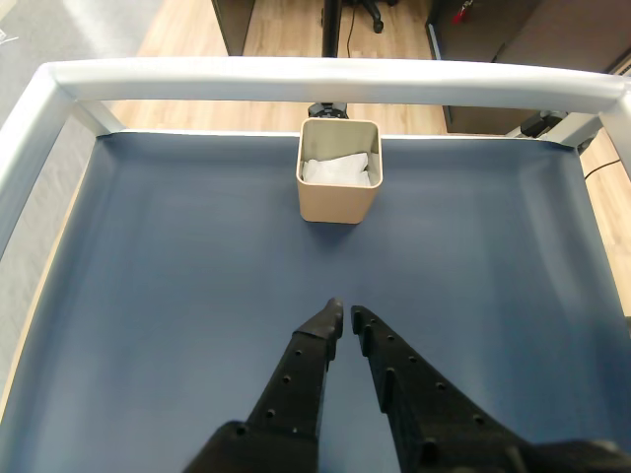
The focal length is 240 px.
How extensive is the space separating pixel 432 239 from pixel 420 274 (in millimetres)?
35

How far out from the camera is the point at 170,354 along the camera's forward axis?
0.187 meters

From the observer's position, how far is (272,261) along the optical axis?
21.0 centimetres

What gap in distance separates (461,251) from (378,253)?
0.075 meters

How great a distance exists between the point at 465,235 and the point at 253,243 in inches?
7.53

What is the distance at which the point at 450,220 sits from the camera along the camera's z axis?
0.224 m

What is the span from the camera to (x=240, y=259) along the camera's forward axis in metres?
0.210

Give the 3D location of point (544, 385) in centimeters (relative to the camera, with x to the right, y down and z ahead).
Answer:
(18.2, 11.5, 18.4)

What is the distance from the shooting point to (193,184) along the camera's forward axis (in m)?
0.230

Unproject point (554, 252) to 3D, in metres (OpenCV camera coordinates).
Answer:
(0.222, 0.015, 0.217)

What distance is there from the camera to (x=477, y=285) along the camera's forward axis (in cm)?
20.7

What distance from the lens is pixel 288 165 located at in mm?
237

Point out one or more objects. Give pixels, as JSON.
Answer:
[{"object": "box", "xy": [337, 197]}, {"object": "white rail", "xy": [325, 81]}]

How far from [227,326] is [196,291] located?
39 millimetres

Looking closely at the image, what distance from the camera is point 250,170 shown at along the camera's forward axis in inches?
9.24
